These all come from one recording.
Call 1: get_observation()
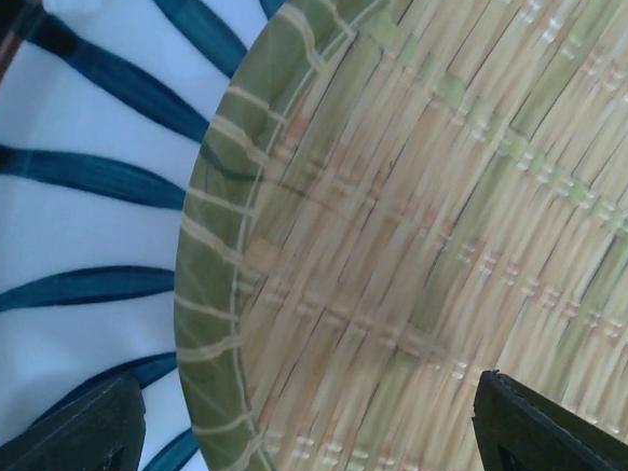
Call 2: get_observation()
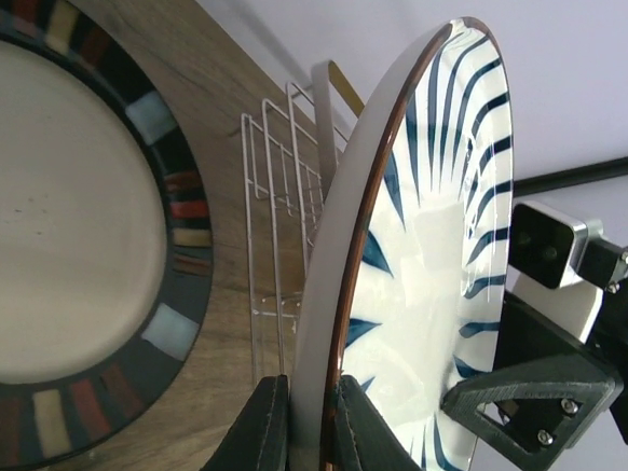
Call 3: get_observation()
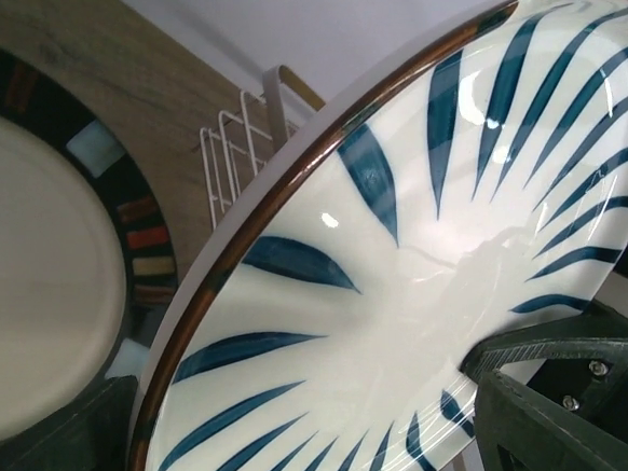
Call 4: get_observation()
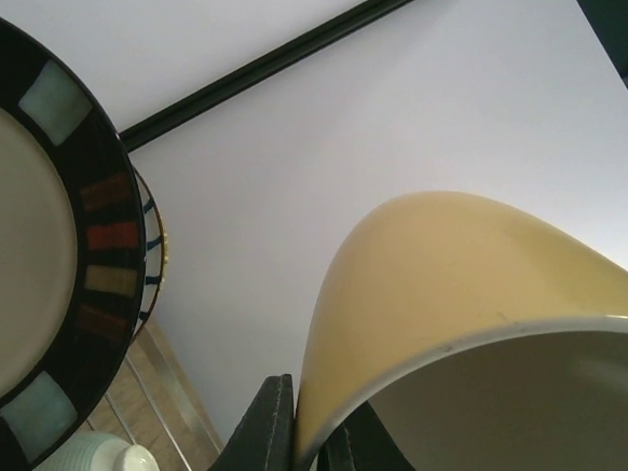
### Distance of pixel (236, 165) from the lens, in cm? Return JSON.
{"answer_cm": 76.9}

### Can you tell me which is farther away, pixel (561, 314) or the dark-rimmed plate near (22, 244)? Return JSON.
{"answer": "dark-rimmed plate near (22, 244)"}

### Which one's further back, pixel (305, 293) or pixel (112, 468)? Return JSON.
{"answer": "pixel (305, 293)"}

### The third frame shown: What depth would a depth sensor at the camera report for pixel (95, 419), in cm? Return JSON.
{"answer_cm": 7.3}

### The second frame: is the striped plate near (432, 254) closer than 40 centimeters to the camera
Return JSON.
{"answer": true}

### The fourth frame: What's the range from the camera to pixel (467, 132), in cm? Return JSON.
{"answer_cm": 78.3}

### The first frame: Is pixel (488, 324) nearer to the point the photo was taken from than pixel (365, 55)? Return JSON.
{"answer": false}

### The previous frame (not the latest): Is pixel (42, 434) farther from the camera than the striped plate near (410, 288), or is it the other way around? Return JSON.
{"answer": "striped plate near (410, 288)"}

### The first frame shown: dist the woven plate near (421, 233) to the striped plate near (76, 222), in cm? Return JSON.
{"answer_cm": 7.5}

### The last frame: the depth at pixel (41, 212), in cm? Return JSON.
{"answer_cm": 18.7}

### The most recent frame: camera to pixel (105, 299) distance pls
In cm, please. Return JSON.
{"answer_cm": 18.2}

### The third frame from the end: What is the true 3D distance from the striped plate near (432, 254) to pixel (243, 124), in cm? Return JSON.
{"answer_cm": 29.7}

